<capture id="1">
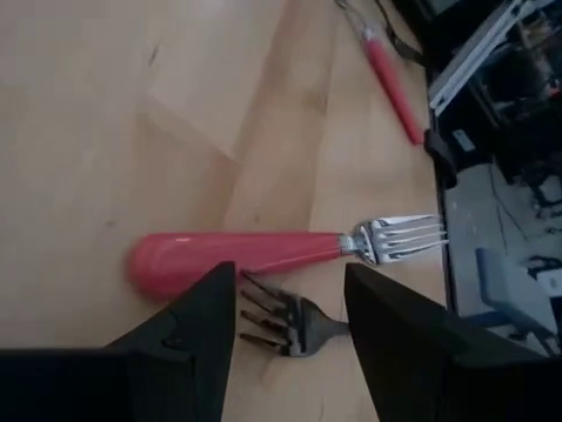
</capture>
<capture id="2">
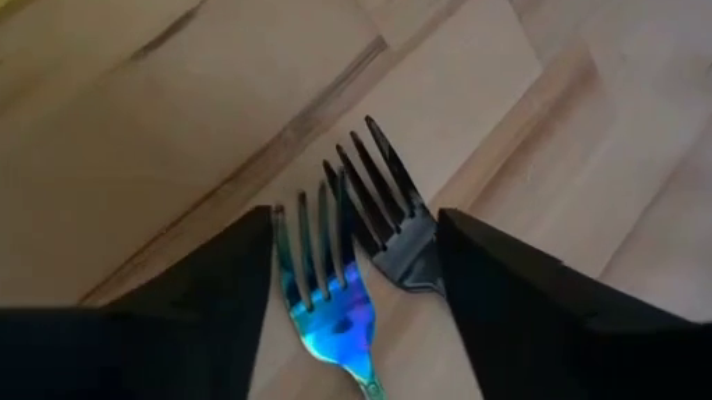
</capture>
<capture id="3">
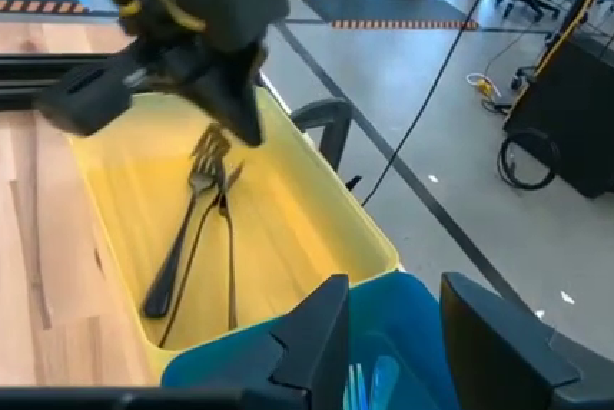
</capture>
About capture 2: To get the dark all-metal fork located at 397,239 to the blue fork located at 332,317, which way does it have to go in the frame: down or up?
down
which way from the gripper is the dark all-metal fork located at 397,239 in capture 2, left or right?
right
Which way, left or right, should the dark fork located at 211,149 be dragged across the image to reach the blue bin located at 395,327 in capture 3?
right
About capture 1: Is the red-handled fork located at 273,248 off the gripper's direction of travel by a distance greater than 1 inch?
Nope.
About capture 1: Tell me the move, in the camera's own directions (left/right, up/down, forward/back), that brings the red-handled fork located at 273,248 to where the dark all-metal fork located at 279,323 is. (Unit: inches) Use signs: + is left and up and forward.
(-0.1, -1.1, -0.2)
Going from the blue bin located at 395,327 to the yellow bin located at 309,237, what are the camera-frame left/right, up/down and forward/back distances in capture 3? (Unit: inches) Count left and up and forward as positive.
(2.9, 2.7, 2.2)
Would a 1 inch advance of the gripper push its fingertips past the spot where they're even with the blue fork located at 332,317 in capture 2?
Yep.
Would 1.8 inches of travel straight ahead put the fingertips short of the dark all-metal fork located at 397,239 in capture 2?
Nope.
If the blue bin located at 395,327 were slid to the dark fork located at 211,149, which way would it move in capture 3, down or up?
up
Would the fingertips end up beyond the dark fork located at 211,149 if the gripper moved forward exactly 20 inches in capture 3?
Yep.
